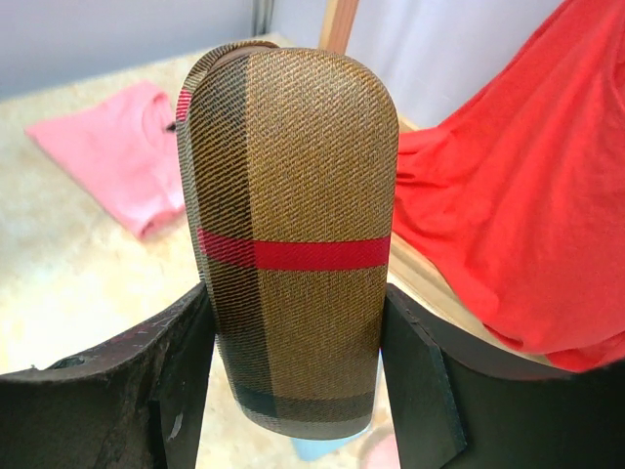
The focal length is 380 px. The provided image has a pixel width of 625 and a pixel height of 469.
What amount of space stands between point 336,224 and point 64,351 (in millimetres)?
393

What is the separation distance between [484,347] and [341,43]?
20.52 inches

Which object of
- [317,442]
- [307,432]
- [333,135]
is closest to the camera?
[333,135]

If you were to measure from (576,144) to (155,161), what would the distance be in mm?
498

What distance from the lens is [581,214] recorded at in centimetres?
34.7

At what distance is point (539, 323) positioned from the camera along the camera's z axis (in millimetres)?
355

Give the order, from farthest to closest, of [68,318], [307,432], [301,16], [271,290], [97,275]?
[301,16]
[97,275]
[68,318]
[307,432]
[271,290]

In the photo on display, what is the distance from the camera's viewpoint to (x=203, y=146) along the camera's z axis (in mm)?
100

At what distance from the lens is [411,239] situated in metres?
0.506

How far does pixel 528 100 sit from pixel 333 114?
1.364 ft

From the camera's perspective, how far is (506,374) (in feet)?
0.204

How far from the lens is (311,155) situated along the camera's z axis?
0.315 ft

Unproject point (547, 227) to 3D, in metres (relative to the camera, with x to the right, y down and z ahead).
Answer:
(0.235, -0.011, 0.380)

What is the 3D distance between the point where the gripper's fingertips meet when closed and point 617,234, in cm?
29.9

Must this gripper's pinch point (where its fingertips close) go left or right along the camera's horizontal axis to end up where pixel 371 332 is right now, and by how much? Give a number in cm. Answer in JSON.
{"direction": "right", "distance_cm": 2.3}

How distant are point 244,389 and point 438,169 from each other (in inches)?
17.53

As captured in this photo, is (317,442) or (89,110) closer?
(317,442)

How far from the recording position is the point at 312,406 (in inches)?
5.29

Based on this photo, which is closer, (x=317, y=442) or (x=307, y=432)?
(x=307, y=432)

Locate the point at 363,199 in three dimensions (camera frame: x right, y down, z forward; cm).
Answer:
(1.4, -1.0, 10.2)

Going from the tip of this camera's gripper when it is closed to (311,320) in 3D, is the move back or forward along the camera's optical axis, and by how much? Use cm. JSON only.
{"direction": "back", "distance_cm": 3.1}

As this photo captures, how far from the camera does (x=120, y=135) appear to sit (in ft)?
1.759

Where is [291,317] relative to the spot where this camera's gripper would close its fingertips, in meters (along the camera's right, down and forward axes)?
(-0.003, 0.004, -0.031)

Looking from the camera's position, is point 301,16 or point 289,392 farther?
point 301,16

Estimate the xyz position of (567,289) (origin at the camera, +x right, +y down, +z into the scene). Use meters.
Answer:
(0.230, 0.047, 0.340)

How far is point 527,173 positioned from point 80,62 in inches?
28.21

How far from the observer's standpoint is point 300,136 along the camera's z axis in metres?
0.094
